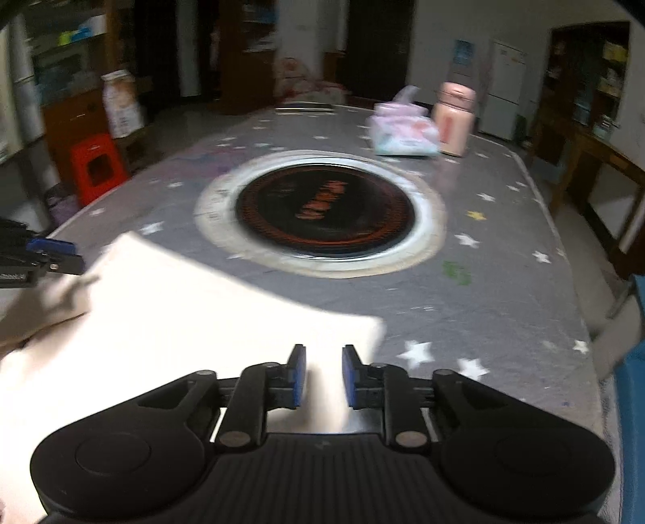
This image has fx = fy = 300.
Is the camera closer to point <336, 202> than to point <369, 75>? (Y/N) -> Y
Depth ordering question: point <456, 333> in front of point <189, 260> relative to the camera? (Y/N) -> Y
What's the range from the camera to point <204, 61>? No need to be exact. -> Around 3261 mm
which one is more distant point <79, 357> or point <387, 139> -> Point <387, 139>
